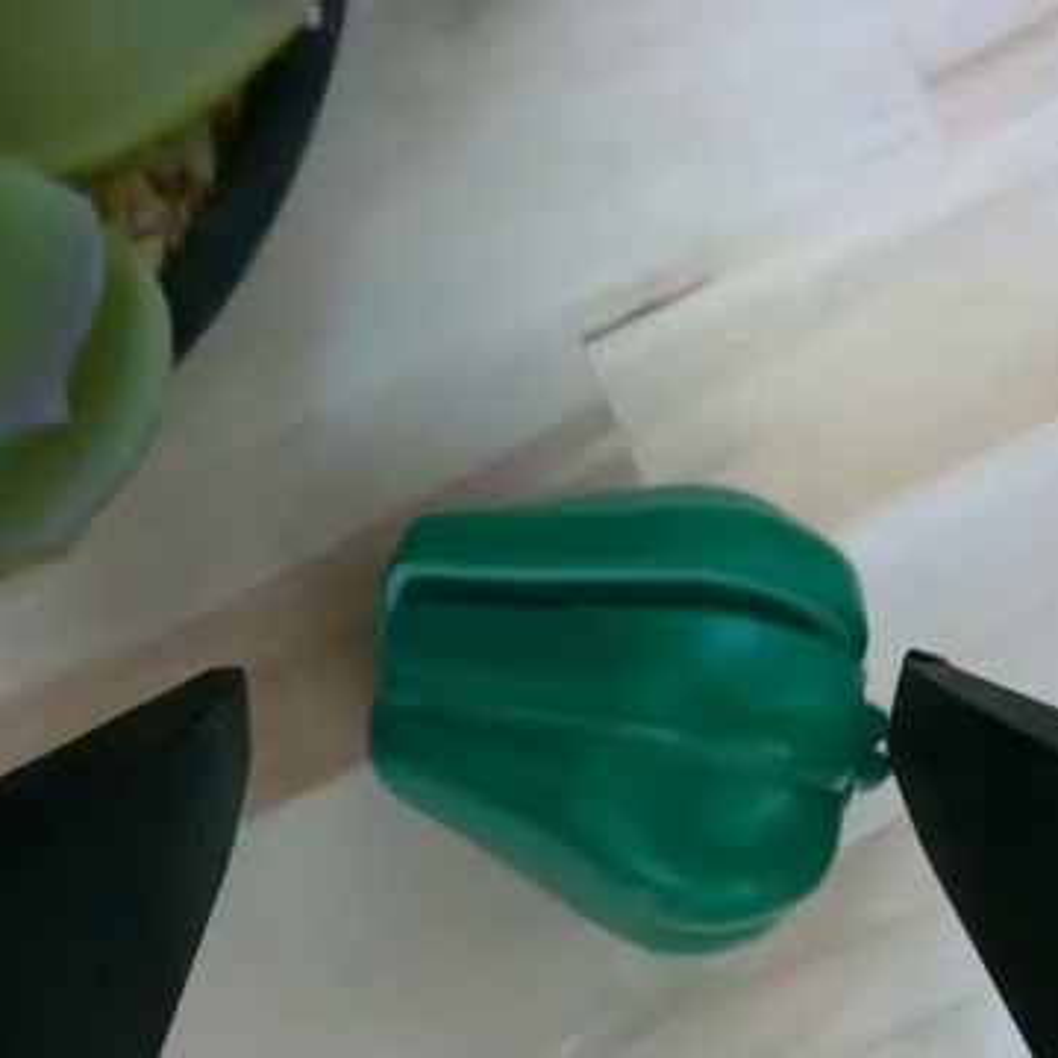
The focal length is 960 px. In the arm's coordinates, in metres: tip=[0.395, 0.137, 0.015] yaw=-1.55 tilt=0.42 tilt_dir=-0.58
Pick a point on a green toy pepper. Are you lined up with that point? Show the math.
Green toy pepper: at (633, 730)
Spot straight below the gripper: (564, 705)
Error right in the image: about 0.003 m
Error up in the image: about 0.000 m
Image right, in the arm's axes = (cos(yaw), sin(yaw)) = (cos(-1.55), sin(-1.55)) = (0.021, -1.000)
Image up, in the arm's axes = (-sin(yaw), cos(yaw)) = (1.000, 0.021)
Move = error right * image right + error up * image up = 0.003 * (0.021, -1.000) + 0.000 * (1.000, 0.021) = (0.000, -0.003) m
Target = tip + move = (0.395, 0.137) + (0.000, -0.003) = (0.395, 0.134) m
Distance to move = sqrt(0.000^2 + (-0.003)^2) = 0.003 m
Lined up (within 0.02 m)? 0.003 < 0.02, so yes
